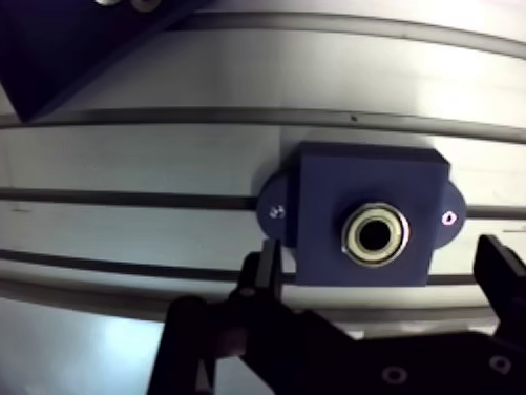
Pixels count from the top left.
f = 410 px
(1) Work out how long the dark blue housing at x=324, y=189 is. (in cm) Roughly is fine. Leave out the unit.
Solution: 12
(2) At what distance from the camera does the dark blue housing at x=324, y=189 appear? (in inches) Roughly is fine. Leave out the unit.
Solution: 8
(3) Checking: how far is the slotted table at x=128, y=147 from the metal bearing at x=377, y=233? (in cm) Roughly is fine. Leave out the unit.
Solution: 14
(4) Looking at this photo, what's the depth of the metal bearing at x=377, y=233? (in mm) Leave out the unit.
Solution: 199
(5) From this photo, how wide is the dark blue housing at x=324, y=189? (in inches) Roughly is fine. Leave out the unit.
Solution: 3
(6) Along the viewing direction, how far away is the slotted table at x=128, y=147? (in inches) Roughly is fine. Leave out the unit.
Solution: 8
